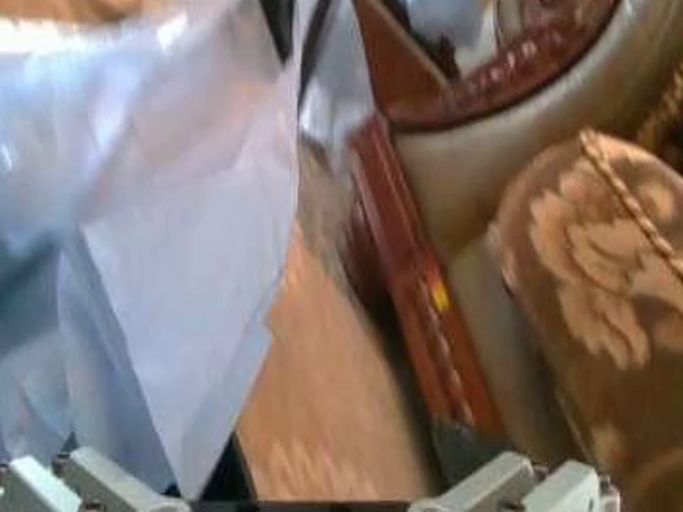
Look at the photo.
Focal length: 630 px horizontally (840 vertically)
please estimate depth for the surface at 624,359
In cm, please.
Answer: I'd say 68.3 centimetres.
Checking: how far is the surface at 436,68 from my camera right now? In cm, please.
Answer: 162.2 centimetres.
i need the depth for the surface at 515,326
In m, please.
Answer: Close to 0.847 metres.
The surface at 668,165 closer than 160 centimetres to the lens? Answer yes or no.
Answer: yes
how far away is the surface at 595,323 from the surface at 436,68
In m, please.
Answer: That's roughly 1.003 metres.
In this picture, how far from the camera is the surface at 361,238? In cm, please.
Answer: 108.3 centimetres or so.
